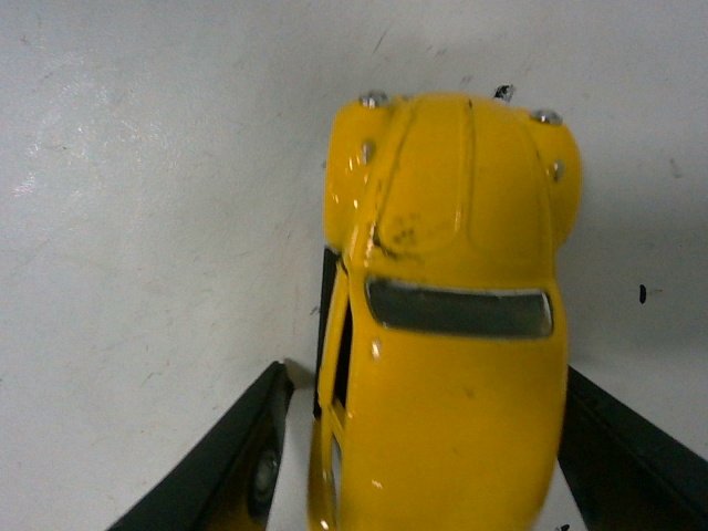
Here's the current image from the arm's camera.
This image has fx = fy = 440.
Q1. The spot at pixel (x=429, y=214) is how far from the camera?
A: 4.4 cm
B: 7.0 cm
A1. B

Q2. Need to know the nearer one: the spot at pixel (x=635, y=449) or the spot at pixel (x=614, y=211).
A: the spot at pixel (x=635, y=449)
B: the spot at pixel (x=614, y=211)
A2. A

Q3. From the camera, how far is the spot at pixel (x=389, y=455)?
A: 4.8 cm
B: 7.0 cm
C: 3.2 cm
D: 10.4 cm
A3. B

